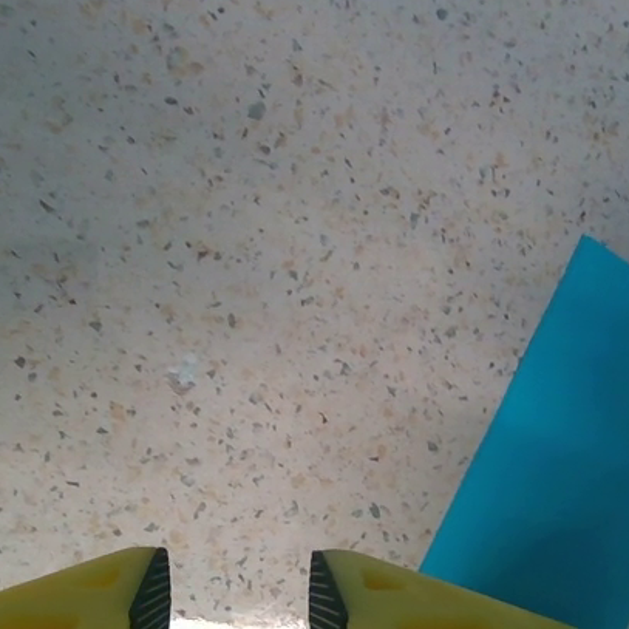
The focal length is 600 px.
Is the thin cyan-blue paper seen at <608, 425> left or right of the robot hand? right
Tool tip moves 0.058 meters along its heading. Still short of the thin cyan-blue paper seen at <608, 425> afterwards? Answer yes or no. yes
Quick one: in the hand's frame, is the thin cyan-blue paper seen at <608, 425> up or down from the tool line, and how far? down 0.041 meters
